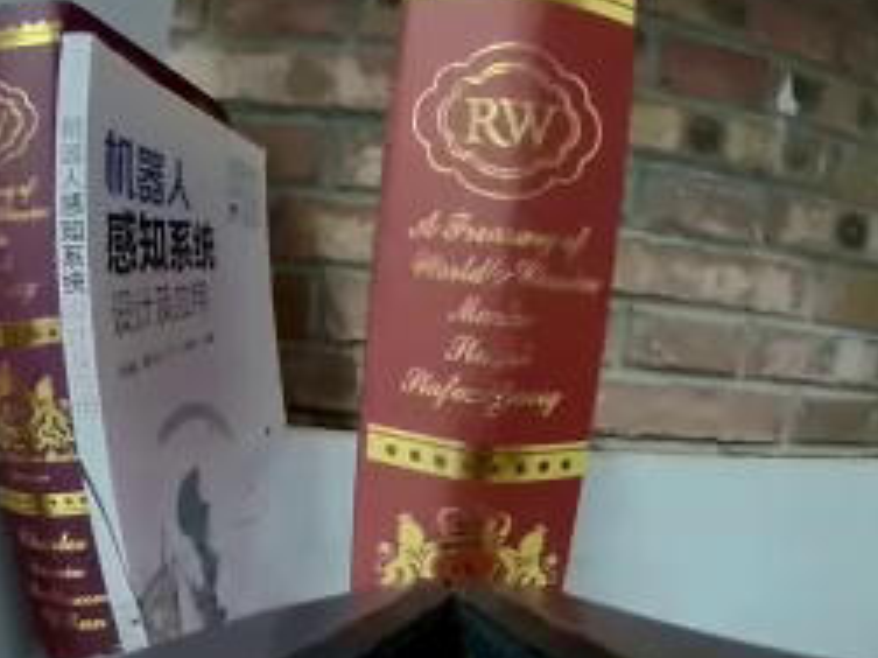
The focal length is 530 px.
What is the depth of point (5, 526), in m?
0.158
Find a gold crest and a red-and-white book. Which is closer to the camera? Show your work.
Gold crest: at (477, 547), depth ≈ 11.9 cm
Red-and-white book: at (106, 344), depth ≈ 14.6 cm
Depths: 11.9 < 14.6
Answer: gold crest
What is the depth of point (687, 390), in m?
0.430
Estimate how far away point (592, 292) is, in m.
0.108
